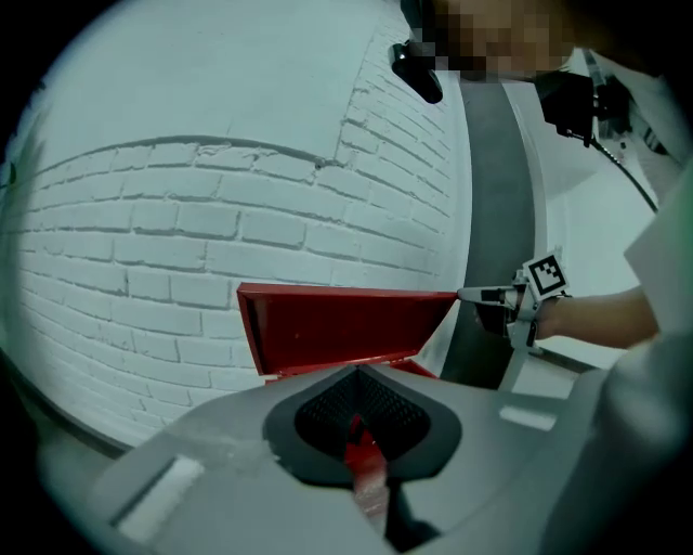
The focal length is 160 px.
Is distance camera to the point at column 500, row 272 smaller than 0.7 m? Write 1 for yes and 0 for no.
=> 1
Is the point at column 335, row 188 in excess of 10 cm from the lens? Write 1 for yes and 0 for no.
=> 1
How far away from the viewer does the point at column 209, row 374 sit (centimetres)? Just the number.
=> 25.0
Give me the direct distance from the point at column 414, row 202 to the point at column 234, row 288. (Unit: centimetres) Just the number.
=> 44.7
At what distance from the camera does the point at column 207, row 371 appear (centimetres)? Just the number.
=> 24.8
